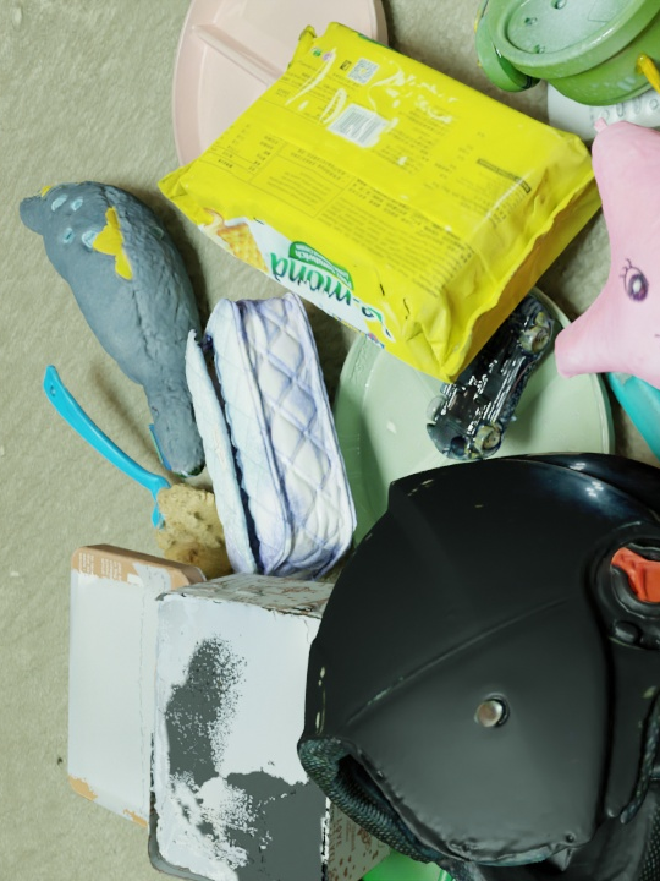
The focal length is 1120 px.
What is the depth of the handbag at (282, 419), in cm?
78.0
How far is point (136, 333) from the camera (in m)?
0.858
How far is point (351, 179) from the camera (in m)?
0.615
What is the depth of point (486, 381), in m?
0.636
